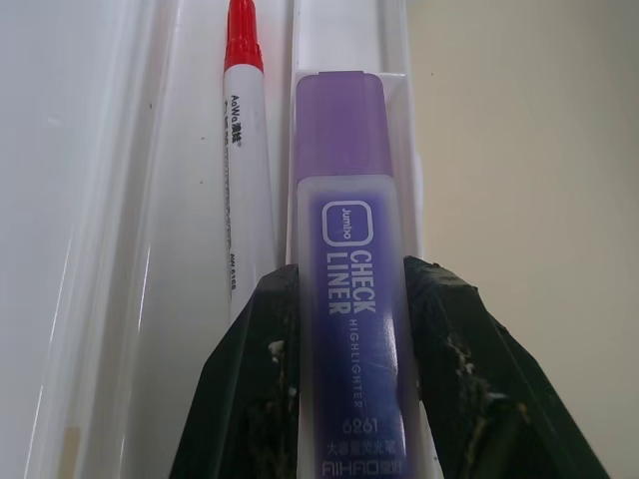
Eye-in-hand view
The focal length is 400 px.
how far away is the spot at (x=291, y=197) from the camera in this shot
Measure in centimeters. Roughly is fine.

The spot at (x=291, y=197) sits about 11 centimeters away.

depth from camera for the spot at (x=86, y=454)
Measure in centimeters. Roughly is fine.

Looks like 11 centimeters.

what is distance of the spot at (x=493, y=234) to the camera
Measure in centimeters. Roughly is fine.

That's 13 centimeters.

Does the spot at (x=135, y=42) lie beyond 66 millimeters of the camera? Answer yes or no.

yes

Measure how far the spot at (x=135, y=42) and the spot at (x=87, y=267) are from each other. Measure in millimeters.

~86 millimeters

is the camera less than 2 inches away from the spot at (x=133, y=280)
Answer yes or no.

no

